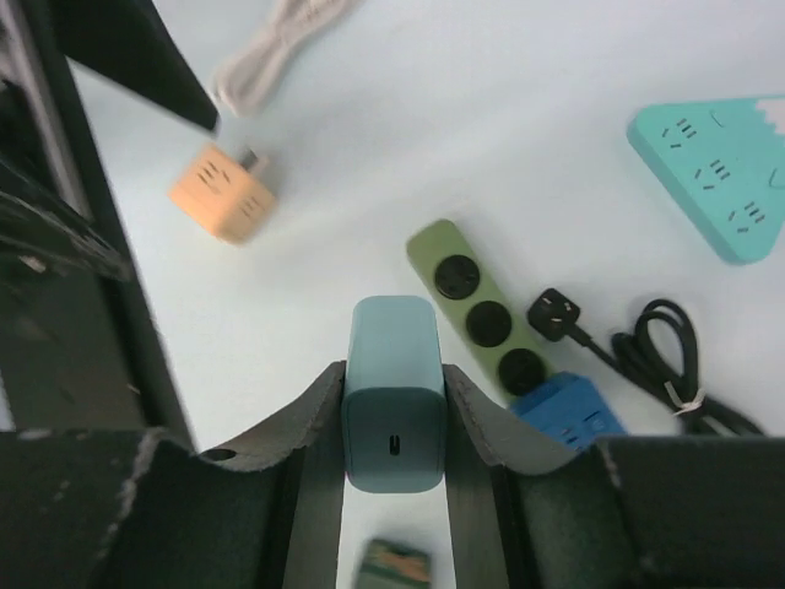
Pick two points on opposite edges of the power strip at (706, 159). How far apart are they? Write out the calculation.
True size ≈ 10.7 cm
Edge pixels: (706, 102), (706, 239)
Size in pixels = 239 - 102 = 137 px
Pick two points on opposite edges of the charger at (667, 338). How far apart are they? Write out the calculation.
True size ≈ 6.8 cm
Edge pixels: (636, 384), (685, 312)
Size in pixels = √((685 - 636)² + (384 - 312)²) = 87 px
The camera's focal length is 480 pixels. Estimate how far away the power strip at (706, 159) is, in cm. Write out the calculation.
Depth = focal length × true size / size in pixels = 480 × 10.7 / 137 = 37.5 cm
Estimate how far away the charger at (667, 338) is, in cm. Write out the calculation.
Depth = focal length × true size / size in pixels = 480 × 6.8 / 87 = 37.5 cm
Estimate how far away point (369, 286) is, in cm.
42.3
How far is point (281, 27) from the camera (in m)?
0.445
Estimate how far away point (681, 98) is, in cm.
40.1
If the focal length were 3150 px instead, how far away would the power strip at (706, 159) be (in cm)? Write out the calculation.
Depth = focal length × true size / size in pixels = 3150 × 10.7 / 137 = 246.0 cm
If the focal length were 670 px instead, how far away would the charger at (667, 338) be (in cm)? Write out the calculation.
Depth = focal length × true size / size in pixels = 670 × 6.8 / 87 = 52.4 cm
